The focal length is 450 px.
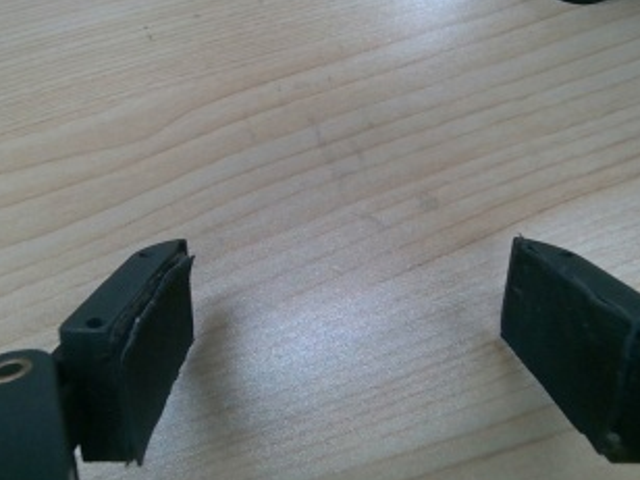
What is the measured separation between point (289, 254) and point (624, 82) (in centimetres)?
11.9

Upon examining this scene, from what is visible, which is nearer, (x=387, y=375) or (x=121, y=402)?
(x=121, y=402)

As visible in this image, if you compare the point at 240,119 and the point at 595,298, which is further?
the point at 240,119

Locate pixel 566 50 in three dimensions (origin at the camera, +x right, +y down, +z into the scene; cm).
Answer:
(8.1, -6.2, 15.2)

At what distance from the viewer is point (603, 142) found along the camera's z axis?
0.444 feet

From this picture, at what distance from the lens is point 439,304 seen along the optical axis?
11.5cm

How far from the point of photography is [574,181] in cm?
13.0

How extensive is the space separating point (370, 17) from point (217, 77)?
0.059 metres

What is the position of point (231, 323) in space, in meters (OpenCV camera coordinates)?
(-0.023, 0.021, 0.114)

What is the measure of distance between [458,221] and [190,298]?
0.075 meters

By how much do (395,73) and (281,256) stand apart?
0.242 ft

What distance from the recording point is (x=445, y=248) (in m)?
0.122

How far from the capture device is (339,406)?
105 millimetres

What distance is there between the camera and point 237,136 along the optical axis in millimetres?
139

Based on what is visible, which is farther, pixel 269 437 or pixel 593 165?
pixel 593 165

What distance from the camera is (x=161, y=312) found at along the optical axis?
0.253 ft

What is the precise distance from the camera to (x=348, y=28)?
0.521ft

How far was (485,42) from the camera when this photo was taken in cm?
15.4

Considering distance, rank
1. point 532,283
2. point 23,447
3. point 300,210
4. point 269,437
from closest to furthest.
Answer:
point 23,447
point 532,283
point 269,437
point 300,210

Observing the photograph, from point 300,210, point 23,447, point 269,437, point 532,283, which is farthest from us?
point 300,210

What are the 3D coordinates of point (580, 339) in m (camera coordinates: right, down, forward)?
(0.039, 0.015, 0.069)

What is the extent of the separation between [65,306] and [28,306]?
0.010m

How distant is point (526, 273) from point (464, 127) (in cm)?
7.0
